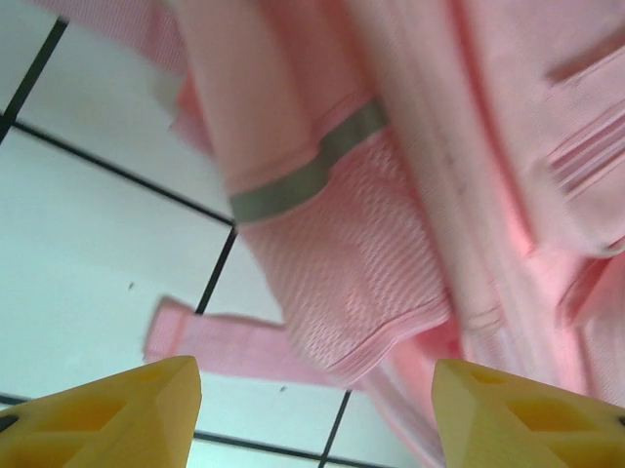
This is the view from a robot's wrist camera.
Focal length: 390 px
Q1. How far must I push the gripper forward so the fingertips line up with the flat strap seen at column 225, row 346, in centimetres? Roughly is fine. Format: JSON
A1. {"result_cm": 8}

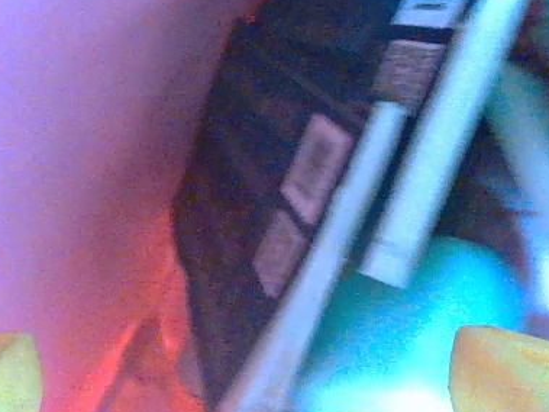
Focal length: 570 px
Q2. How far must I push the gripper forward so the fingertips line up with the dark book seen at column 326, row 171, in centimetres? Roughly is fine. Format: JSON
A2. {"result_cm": 11}

